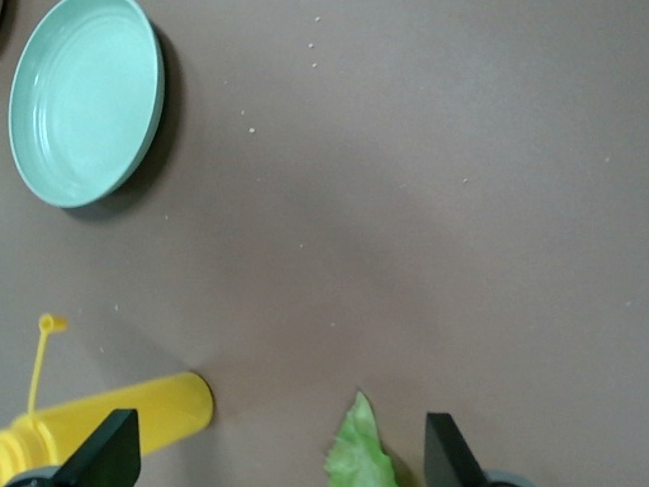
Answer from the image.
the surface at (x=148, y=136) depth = 40.2 cm
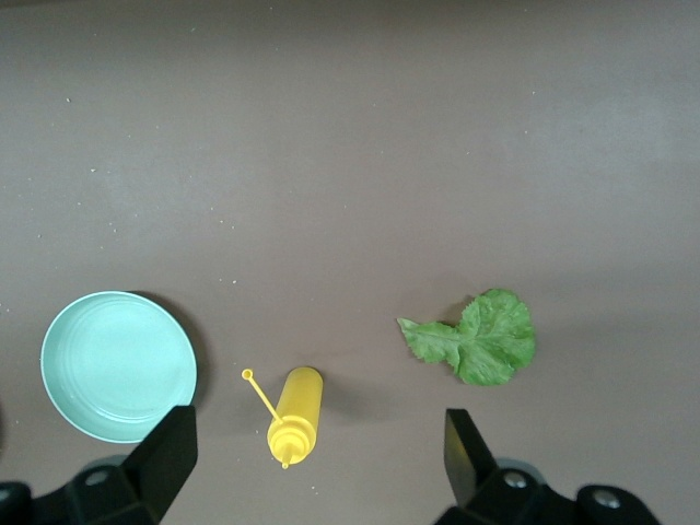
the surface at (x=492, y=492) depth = 10.0 cm
